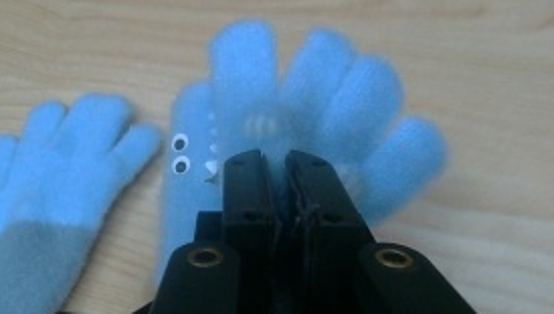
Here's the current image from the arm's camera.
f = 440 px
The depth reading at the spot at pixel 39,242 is 6.6 inches.
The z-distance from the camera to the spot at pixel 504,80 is 8.5 inches.
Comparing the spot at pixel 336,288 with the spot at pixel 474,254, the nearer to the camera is the spot at pixel 336,288.
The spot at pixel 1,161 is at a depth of 7.6 inches.
